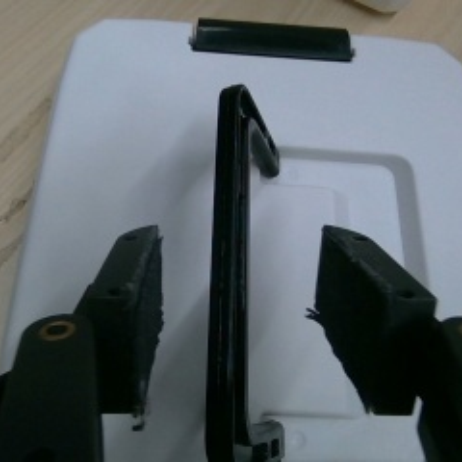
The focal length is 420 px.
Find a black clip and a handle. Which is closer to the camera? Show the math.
Black clip: at (272, 37), depth ≈ 17.9 cm
Handle: at (231, 239), depth ≈ 10.6 cm
Compare the depths: 10.6 < 17.9
Closer to the camera: handle
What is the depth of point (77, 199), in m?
0.155
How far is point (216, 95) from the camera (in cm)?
17.1
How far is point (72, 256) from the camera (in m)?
0.148
